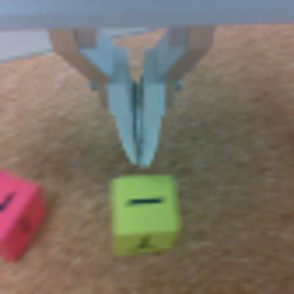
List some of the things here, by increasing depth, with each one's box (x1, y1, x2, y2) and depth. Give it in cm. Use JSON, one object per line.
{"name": "pink cube", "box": [0, 172, 46, 262], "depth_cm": 19.5}
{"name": "yellow-green cube", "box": [112, 175, 182, 256], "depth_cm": 20.3}

